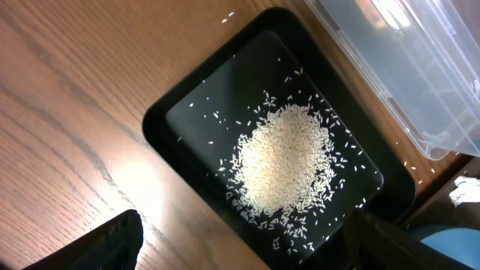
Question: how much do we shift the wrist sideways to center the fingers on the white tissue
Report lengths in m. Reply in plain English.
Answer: Maybe 0.306 m to the right.

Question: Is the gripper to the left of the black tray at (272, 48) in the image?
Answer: Yep.

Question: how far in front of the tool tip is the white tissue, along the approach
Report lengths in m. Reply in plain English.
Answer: 0.189 m ahead.

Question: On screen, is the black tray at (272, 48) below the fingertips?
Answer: Nope.

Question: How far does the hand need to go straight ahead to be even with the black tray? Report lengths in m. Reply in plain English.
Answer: Roughly 0.217 m ahead of the tips.

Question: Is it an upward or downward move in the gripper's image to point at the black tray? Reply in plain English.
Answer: Up, toward the black tray.

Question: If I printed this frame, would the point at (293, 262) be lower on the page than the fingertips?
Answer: Yep.

